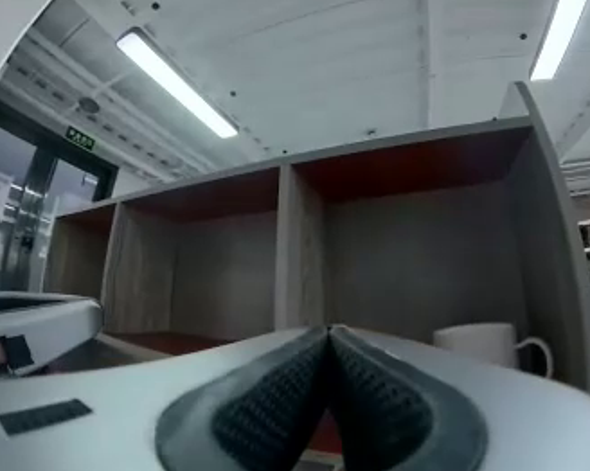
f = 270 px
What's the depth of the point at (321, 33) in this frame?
Somewhere near 168.0 centimeters.

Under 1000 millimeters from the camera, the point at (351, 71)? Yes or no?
No

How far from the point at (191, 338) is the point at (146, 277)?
13.0 centimeters

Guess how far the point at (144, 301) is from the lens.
Approximately 44.6 centimeters.

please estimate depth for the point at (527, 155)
It's 20.3 centimeters away.

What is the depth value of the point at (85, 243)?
That's 61.4 centimeters.

